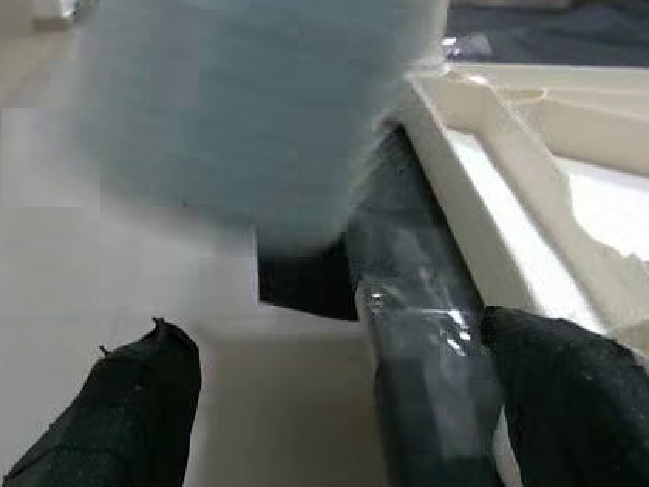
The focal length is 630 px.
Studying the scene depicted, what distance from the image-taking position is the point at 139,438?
0.071 metres

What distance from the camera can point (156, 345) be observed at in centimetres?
9.0

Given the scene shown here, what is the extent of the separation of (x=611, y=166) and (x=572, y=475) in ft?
1.105

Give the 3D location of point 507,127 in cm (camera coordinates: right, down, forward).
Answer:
(10.1, -6.4, 35.7)

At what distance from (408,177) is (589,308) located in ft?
0.446

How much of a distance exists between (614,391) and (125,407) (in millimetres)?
56

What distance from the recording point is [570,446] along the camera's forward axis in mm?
76

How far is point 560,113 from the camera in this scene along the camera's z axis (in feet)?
1.255

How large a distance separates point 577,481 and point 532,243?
212mm

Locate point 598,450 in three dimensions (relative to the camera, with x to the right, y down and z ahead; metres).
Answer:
(0.030, 0.023, 0.069)

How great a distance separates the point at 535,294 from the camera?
0.218 metres

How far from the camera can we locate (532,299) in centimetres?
21.4

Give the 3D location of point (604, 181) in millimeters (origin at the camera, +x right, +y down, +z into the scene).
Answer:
(158, -34, 363)

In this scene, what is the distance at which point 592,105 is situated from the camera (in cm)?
41.3

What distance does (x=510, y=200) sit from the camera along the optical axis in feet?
1.030

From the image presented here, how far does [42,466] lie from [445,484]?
0.439 ft

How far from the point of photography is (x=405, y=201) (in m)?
0.319

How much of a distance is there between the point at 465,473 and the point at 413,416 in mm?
25
